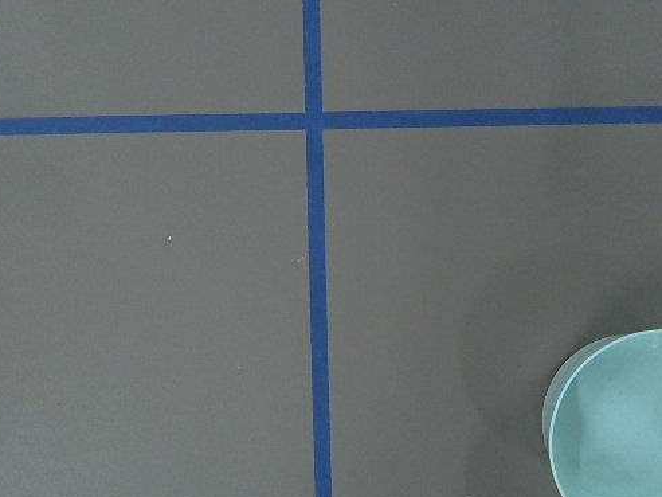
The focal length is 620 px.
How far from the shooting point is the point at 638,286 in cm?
37.2

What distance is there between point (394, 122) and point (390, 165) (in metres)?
0.025

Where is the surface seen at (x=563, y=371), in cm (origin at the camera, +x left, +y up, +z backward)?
(-13.5, -7.2, -36.0)

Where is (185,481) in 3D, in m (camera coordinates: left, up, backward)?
(0.087, -0.140, -0.377)

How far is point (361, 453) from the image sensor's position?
37.6cm

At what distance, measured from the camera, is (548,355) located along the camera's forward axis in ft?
1.226

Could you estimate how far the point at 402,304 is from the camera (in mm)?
373

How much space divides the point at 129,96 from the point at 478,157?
0.686 feet

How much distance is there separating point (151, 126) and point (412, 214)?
163 millimetres

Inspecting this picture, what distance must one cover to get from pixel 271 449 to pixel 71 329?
0.139 metres

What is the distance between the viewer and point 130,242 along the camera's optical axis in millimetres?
372

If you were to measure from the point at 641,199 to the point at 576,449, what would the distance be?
155 mm

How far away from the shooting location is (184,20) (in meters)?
0.367

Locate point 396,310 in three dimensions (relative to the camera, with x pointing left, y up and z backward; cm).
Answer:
(-4.0, -3.7, -37.3)

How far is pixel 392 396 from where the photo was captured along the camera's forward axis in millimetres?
375

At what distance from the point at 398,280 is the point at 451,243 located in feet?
0.127

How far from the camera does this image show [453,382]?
37.4 centimetres

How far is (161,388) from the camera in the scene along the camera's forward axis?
1.230 ft
